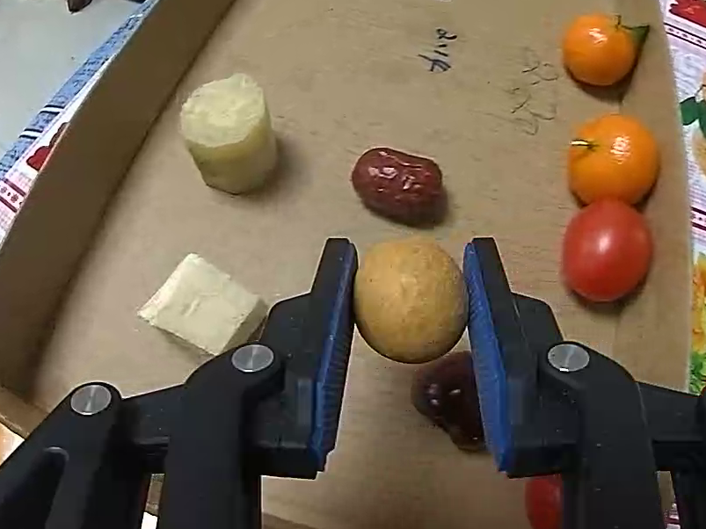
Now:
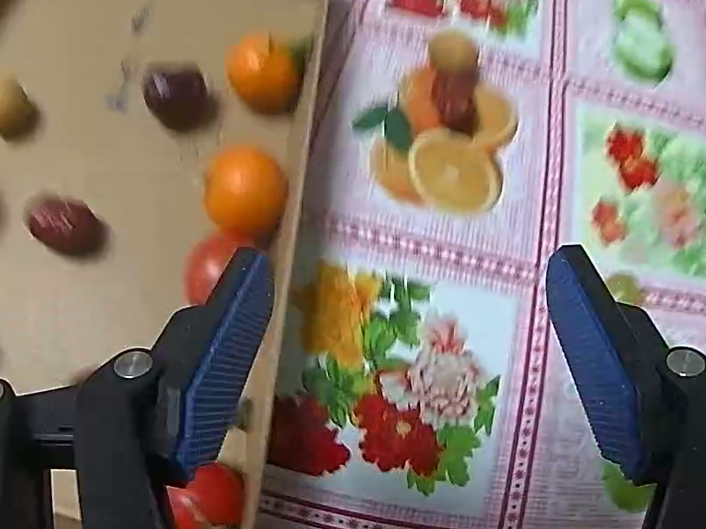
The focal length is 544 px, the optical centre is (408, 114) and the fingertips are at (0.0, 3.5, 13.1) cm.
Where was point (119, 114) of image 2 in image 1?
[429, 77]
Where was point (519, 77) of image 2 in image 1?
out of view
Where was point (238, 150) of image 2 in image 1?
[609, 120]
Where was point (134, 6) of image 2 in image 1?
out of view
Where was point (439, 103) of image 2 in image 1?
out of view
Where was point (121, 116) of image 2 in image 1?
[433, 79]
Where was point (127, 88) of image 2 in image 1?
[435, 51]
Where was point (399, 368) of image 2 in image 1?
out of view
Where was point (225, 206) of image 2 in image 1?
[611, 174]
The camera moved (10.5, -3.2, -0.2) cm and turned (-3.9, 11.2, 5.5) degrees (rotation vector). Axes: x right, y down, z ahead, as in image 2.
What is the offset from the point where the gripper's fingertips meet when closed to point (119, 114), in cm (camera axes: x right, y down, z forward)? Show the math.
Match in image 1: (429, 77)
Lens distortion: too large to triangulate
Estimated depth ≈ 23.5 cm
Right of the camera ≈ -13.9 cm
Down from the camera ≈ 0.0 cm
Offset = (right, down, depth) - fingertips = (-13.9, 0.0, 23.5) - (0.0, 3.5, 13.1) = (-13.9, -3.5, 10.4) cm
Is that point where the fingertips would close? no
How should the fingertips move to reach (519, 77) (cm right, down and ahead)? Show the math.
Match in image 1: out of view, so can't triangulate
Estimated depth ≈ 30.3 cm
Right of the camera = (x - centre x) × depth / focal length = (519 - 408) × 30.3 / 544 = 6.2 cm
Down from the camera = (y - centre y) × depth / focal length = (77 - 114) × 30.3 / 544 = -2.1 cm
Offset = (right, down, depth) - fingertips = (6.2, -2.1, 30.3) - (0.0, 3.5, 13.1) = (6.2, -5.6, 17.2) cm
Is that point where the fingertips would close? no
